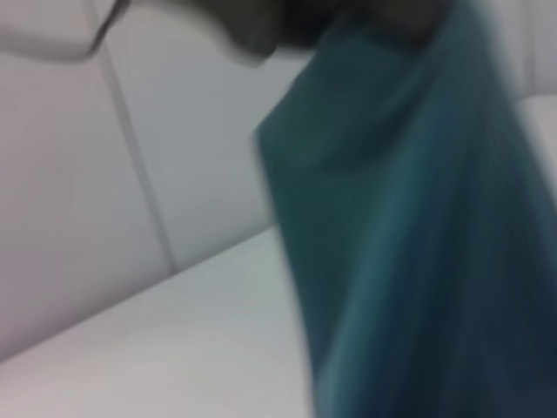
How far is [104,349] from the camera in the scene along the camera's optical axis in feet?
1.717

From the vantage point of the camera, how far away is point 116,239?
0.610 metres

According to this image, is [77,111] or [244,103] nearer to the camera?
[77,111]

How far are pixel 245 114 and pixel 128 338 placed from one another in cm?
31.2

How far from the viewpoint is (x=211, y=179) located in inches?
26.25

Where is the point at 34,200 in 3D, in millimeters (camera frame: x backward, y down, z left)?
(-555, -11, 259)

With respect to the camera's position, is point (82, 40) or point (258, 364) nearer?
point (258, 364)

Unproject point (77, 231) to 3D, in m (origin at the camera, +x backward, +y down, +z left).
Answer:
(-0.584, 0.022, 0.227)

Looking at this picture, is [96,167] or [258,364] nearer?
[258,364]

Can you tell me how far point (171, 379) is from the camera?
44.0cm

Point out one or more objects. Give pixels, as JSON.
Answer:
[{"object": "teal cloth", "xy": [418, 245]}]

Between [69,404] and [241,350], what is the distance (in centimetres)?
15.0

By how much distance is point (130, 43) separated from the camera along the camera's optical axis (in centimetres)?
58.1

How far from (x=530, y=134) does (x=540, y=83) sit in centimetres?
23.1

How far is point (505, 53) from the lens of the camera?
3.165ft

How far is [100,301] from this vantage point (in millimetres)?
611

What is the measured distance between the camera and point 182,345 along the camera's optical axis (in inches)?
19.22

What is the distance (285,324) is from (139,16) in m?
0.369
